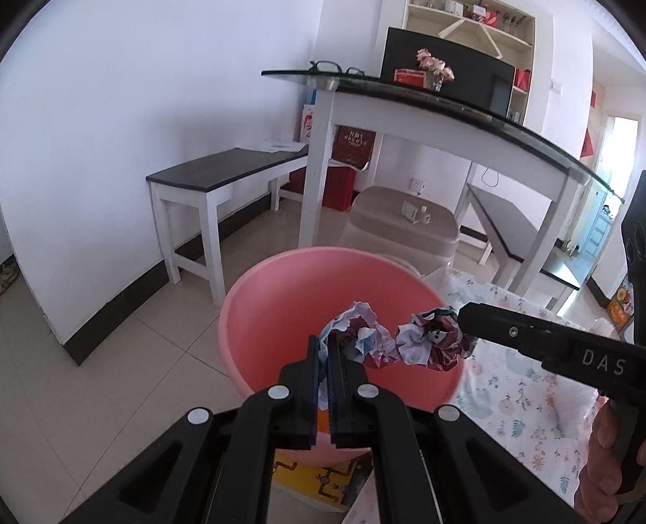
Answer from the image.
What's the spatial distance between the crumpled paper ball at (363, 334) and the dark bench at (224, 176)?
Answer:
72.9 centimeters
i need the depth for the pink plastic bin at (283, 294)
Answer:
28.5 centimeters
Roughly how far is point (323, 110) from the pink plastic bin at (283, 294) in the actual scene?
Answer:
43.2 centimeters
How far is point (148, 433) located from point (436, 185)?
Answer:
194.0 centimeters
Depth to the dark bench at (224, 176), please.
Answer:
71.5 centimeters
